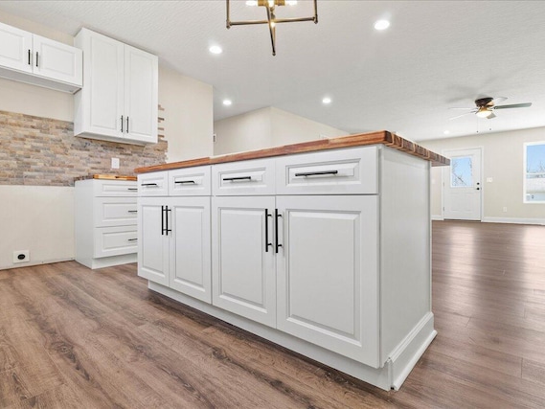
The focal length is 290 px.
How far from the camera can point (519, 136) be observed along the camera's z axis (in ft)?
24.6

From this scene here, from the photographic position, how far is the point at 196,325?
164 centimetres

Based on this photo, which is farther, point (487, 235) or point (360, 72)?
point (487, 235)

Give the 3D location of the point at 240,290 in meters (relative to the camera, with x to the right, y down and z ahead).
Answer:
(-0.16, 0.44, 1.49)

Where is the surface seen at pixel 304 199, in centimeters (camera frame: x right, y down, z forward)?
(13, -2, 121)

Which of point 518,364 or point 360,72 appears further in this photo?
point 360,72

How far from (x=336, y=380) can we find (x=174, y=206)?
4.50 feet

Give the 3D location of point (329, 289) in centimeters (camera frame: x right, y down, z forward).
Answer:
(23, 34, 113)

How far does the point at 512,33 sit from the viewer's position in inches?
126

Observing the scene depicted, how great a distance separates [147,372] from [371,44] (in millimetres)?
3957

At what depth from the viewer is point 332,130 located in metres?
7.89

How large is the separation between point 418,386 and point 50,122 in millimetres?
4088

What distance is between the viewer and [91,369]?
4.04 feet

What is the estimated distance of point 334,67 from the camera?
13.8ft

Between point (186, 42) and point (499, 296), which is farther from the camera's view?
point (186, 42)

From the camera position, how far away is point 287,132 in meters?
6.50

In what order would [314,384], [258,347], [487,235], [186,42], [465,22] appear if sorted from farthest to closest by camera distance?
1. [487,235]
2. [186,42]
3. [465,22]
4. [258,347]
5. [314,384]

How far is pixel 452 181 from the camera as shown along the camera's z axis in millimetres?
8639

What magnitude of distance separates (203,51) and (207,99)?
113cm

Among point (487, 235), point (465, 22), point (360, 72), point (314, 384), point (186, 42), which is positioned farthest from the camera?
point (487, 235)

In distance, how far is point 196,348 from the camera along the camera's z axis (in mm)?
1382

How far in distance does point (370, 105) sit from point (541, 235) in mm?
3984

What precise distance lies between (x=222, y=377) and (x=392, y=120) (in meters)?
7.06
